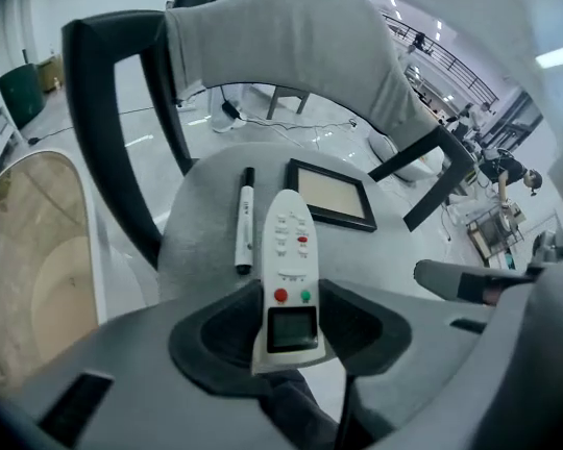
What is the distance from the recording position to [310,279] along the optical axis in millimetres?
105

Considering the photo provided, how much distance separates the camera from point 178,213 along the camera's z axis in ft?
0.563

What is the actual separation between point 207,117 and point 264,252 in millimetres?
1216

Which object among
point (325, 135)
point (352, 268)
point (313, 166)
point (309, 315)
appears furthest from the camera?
point (325, 135)

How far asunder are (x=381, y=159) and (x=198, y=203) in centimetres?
175.4

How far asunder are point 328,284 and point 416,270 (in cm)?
10.9

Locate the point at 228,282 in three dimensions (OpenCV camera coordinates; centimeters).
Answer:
(-5.2, 5.8, 15.2)

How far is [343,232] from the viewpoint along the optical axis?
222 mm

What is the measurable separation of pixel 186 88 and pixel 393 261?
39.7cm

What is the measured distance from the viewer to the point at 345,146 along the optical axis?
1.244m

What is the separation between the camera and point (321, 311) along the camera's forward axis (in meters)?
0.097

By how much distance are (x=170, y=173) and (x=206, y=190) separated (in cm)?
66.3

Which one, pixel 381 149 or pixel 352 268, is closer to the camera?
pixel 352 268

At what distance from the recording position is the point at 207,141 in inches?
31.86

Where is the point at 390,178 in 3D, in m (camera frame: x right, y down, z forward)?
(1.037, -0.422, 1.261)

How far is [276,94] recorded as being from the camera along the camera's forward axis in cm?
89.9

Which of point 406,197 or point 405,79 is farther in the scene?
point 406,197

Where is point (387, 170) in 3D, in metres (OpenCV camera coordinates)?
(0.268, -0.134, 0.334)

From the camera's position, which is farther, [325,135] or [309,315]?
[325,135]

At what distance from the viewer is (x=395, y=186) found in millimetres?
1231

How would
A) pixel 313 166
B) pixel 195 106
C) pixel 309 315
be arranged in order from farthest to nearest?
1. pixel 195 106
2. pixel 313 166
3. pixel 309 315

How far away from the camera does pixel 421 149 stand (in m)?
0.244

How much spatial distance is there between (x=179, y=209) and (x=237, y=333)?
0.161 meters
